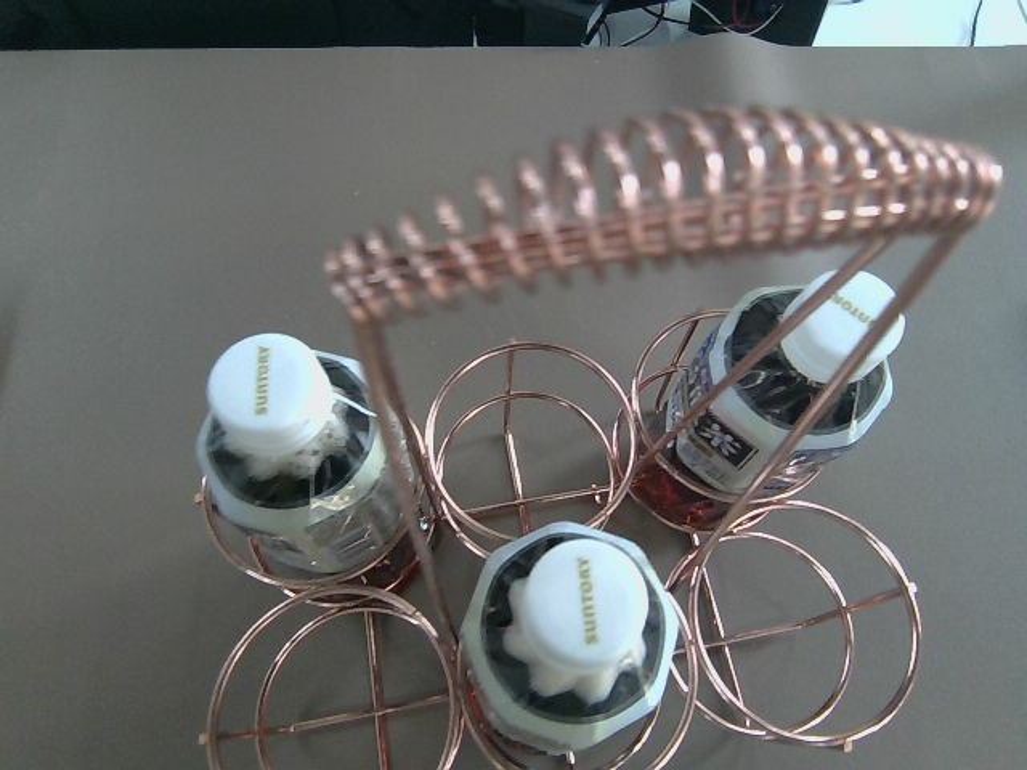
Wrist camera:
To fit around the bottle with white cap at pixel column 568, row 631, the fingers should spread 62 millimetres.
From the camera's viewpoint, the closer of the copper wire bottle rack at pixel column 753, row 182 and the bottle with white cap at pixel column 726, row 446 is the copper wire bottle rack.
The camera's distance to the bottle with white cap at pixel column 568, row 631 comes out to 178 millimetres.
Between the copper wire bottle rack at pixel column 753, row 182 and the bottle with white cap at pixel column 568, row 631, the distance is 119 millimetres.
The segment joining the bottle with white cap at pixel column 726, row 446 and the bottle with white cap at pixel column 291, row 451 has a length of 150 millimetres.
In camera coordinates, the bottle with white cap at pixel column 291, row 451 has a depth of 210 millimetres.
